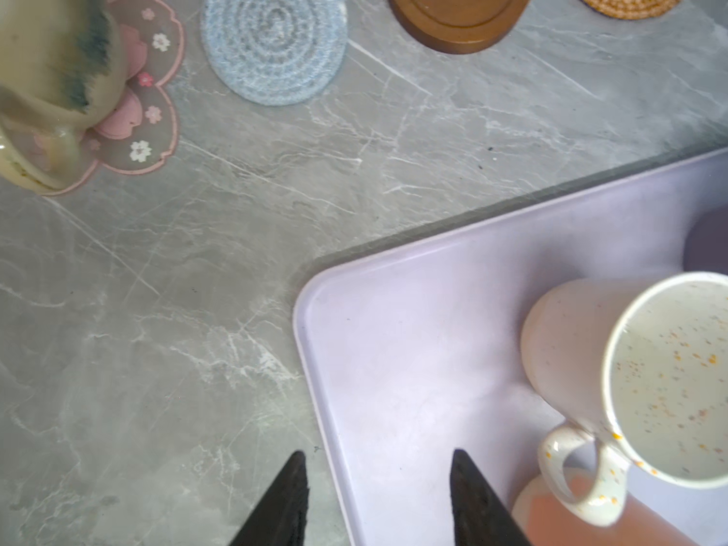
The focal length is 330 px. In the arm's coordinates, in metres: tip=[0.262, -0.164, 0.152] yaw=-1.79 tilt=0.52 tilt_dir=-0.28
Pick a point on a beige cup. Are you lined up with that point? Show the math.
Beige cup: at (24, 61)
Spot straight below the gripper: (368, 371)
Offset right in the picture ≈ -0.169 m
Offset up in the picture ≈ 0.157 m
Picture right, in the arm's axes = (cos(yaw), sin(yaw)) = (cos(-1.79), sin(-1.79)) = (-0.217, -0.976)
Picture up, in the arm's axes = (-sin(yaw), cos(yaw)) = (0.976, -0.217)
Move = offset right × picture right + offset up × picture up = -0.169 × (-0.217, -0.976) + 0.157 × (0.976, -0.217) = (0.190, 0.131) m
New position = tip + move = (0.262, -0.164) + (0.190, 0.131) = (0.452, -0.033) m
Length of the move = √(0.190² + 0.131²) = 0.231 m
Lined up (within 0.02 m)? 0.231 ≥ 0.02, so no
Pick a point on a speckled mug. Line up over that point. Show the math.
Speckled mug: at (662, 363)
Spot straight below the gripper: (368, 371)
Offset right in the picture ≈ 0.182 m
Offset up in the picture ≈ 0.010 m
Picture right, in the arm's axes = (cos(yaw), sin(yaw)) = (cos(-1.79), sin(-1.79)) = (-0.217, -0.976)
Picture up, in the arm's axes = (-sin(yaw), cos(yaw)) = (0.976, -0.217)
Move = offset right × picture right + offset up × picture up = 0.182 × (-0.217, -0.976) + 0.010 × (0.976, -0.217) = (-0.030, -0.180) m
New position = tip + move = (0.262, -0.164) + (-0.030, -0.180) = (0.232, -0.344) m
Length of the move = √((-0.030)² + (-0.180)²) = 0.182 m
Already lined up (within 0.02 m)? 0.182 ≥ 0.02, so no
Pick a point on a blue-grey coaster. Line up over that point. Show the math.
Blue-grey coaster: at (272, 43)
Spot straight below the gripper: (368, 371)
Offset right in the picture ≈ -0.067 m
Offset up in the picture ≈ 0.218 m
Picture right, in the arm's axes = (cos(yaw), sin(yaw)) = (cos(-1.79), sin(-1.79)) = (-0.217, -0.976)
Picture up, in the arm's axes = (-sin(yaw), cos(yaw)) = (0.976, -0.217)
Move = offset right × picture right + offset up × picture up = -0.067 × (-0.217, -0.976) + 0.218 × (0.976, -0.217) = (0.227, 0.018) m
New position = tip + move = (0.262, -0.164) + (0.227, 0.018) = (0.489, -0.146) m
Length of the move = √(0.227² + 0.018²) = 0.228 m
Already lined up (within 0.02 m)? 0.228 ≥ 0.02, so no
